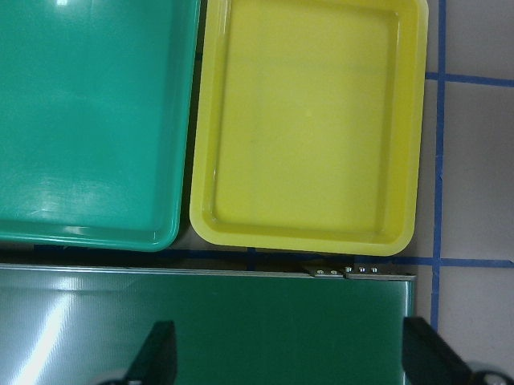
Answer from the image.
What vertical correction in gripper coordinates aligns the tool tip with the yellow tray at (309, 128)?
up: 10.2 cm

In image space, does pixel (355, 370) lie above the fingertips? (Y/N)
N

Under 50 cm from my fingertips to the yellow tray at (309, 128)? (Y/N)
Y

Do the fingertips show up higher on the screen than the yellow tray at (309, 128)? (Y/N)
N

